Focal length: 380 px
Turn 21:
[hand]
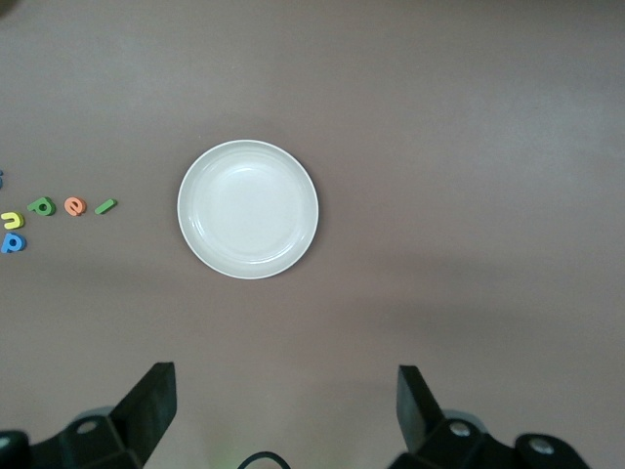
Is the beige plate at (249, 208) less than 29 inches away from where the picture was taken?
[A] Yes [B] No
[A]
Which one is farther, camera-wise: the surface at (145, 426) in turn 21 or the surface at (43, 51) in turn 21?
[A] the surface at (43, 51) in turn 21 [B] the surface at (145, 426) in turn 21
[A]
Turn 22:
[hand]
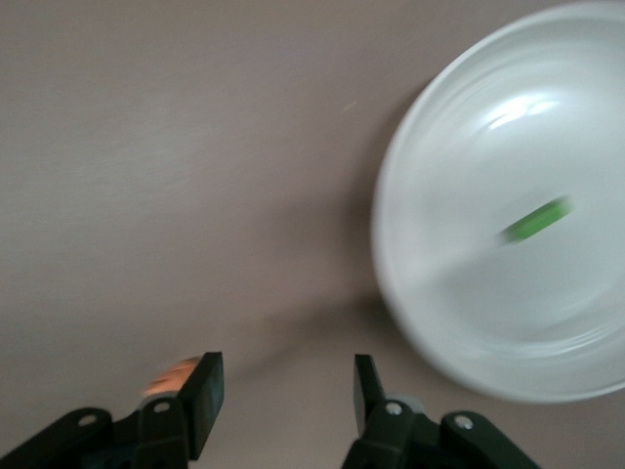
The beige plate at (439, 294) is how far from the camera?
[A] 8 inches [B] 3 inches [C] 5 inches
[A]
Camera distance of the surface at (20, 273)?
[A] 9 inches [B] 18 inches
[A]
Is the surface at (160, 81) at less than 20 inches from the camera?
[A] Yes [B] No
[A]
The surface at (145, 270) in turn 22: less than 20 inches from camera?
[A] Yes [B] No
[A]
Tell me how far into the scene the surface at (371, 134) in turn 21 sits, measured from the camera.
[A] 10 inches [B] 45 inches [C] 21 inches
[C]
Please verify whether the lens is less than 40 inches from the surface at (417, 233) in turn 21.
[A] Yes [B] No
[A]
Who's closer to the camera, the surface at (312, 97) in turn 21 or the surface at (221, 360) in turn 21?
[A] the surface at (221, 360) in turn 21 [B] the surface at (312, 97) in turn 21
[B]
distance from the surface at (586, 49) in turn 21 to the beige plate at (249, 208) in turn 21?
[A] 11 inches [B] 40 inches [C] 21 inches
[C]
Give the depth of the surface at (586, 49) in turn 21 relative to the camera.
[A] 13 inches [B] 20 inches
[B]
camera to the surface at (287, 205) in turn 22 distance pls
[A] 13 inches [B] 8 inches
[B]
